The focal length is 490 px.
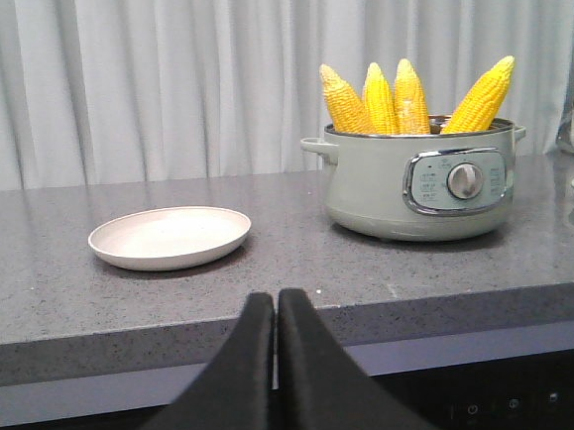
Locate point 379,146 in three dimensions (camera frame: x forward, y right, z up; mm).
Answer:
(559, 105, 78)

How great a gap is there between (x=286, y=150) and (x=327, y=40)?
0.791 ft

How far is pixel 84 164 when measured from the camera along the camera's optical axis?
39.45 inches

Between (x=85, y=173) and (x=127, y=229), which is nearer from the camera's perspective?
(x=127, y=229)

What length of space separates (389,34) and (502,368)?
746 millimetres

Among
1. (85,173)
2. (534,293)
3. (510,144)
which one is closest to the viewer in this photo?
(534,293)

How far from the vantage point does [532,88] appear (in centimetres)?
110.3

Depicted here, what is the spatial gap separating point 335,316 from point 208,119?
2.196 feet

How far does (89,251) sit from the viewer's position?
2.025 ft

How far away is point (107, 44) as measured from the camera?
932 millimetres

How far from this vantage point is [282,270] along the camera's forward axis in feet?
1.75

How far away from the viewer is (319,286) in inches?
19.51

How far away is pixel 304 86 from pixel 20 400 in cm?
78.5

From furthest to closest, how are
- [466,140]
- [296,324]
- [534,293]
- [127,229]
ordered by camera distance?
1. [127,229]
2. [466,140]
3. [534,293]
4. [296,324]

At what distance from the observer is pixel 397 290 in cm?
48.2

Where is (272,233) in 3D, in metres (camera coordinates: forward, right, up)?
(0.660, -0.020, -0.025)

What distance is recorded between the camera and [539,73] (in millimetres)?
1106

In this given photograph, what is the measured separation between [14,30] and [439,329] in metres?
0.92

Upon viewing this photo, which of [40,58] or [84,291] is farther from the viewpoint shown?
[40,58]

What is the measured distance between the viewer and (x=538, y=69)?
1.10 metres

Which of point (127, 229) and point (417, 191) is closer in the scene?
point (417, 191)

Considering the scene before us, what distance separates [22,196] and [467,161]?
2.599 feet

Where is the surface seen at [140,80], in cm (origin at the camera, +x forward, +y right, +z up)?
(97.9, -29.6, 27.1)
